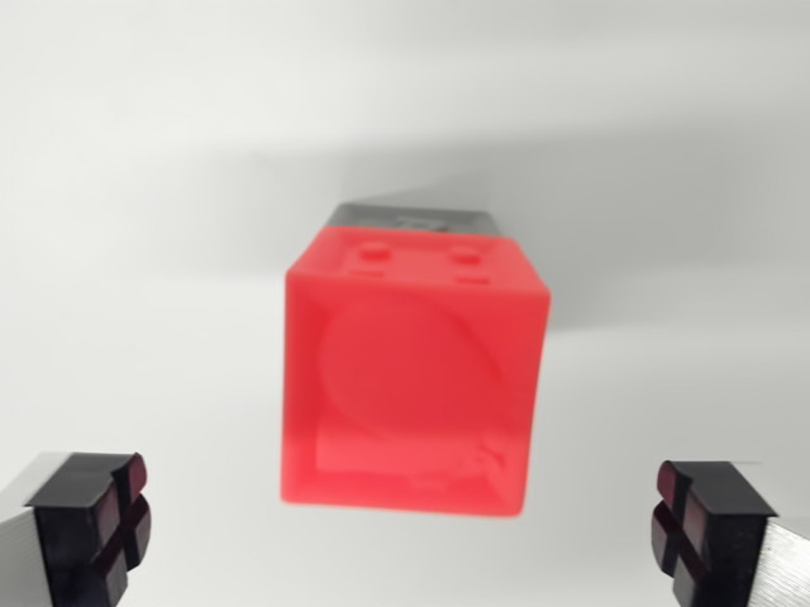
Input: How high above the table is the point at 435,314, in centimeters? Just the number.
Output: 10.8
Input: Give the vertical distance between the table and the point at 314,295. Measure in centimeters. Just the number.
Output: 10.9
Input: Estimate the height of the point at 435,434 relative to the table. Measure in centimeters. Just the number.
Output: 10.9
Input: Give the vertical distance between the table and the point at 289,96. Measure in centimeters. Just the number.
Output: 0.0
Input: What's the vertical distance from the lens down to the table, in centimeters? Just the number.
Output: 23.6
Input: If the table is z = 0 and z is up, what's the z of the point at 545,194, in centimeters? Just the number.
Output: 0.0
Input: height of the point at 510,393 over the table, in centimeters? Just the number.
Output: 10.9
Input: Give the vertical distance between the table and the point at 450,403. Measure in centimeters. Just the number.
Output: 10.9
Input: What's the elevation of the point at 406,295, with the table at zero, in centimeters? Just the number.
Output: 10.8
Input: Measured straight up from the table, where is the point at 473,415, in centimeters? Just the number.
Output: 10.9
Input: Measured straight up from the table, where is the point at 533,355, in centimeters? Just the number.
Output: 10.9
